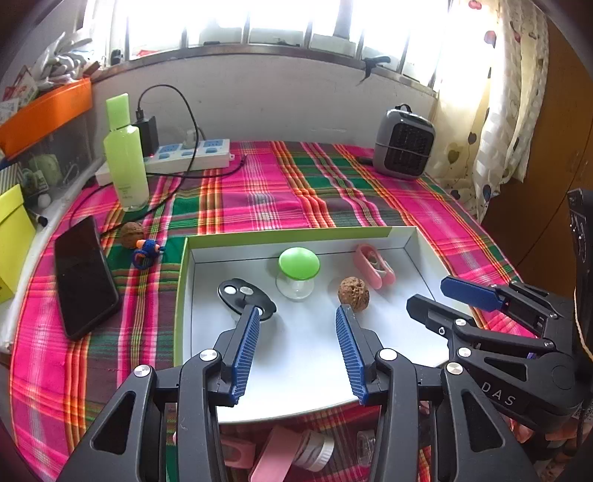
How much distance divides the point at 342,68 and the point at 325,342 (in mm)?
577

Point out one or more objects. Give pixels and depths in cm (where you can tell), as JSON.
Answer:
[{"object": "phone", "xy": [84, 273]}, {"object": "blue toy", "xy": [146, 253], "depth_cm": 18.8}]

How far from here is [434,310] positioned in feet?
0.408

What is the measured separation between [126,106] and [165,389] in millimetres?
280

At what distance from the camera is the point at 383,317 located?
0.188 m

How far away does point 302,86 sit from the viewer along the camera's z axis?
17.83 inches

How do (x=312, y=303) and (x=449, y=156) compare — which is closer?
(x=312, y=303)

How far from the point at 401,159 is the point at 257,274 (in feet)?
1.121

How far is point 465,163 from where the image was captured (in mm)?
580

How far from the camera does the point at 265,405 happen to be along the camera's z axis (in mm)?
125

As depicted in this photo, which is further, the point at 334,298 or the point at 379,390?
the point at 334,298

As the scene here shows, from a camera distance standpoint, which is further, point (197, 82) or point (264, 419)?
point (197, 82)

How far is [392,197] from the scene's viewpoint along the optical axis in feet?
1.142

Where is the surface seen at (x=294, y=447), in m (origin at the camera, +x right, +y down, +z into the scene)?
(-0.001, 0.118, 0.092)

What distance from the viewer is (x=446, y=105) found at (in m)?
0.496

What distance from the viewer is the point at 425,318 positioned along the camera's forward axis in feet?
0.432

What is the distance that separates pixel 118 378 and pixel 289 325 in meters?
0.151

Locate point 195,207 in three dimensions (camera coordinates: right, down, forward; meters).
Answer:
(-0.125, -0.042, 0.263)
